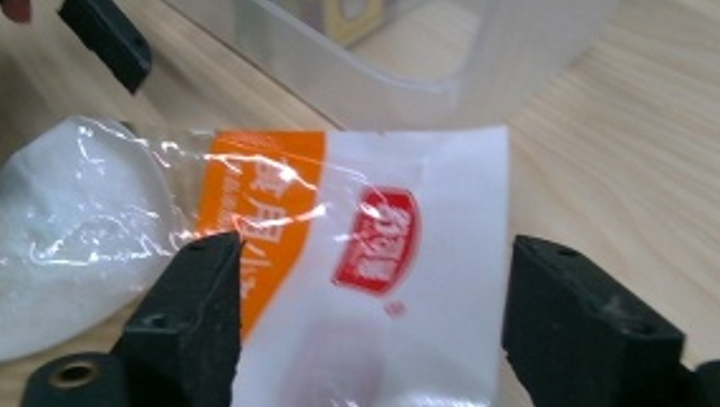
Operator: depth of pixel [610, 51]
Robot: 266 millimetres
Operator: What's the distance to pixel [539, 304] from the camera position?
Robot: 91 millimetres
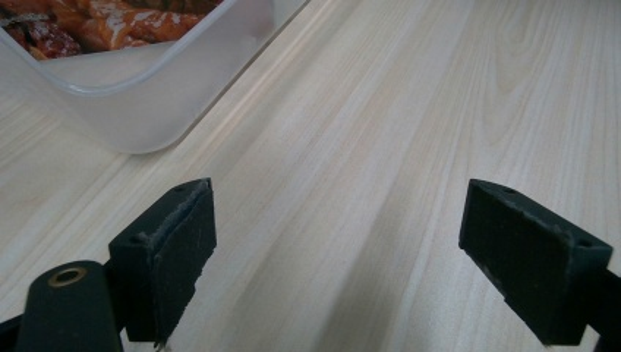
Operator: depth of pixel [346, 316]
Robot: 124 millimetres
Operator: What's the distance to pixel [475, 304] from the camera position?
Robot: 129 millimetres
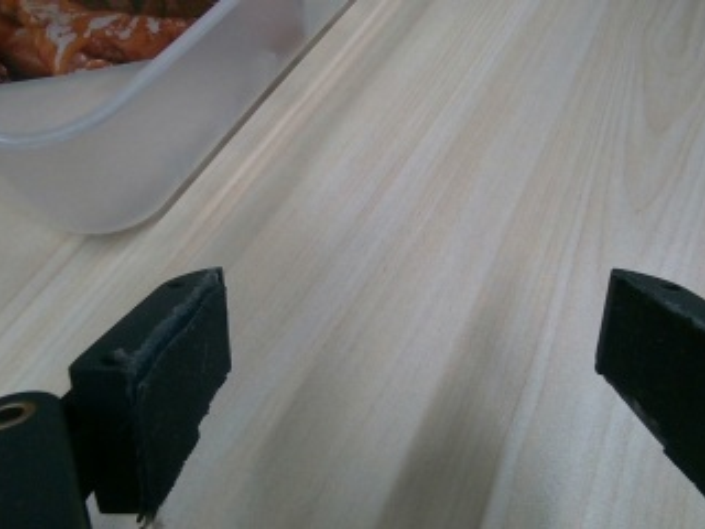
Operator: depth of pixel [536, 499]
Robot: 120 millimetres
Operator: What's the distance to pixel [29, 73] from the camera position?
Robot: 178 millimetres
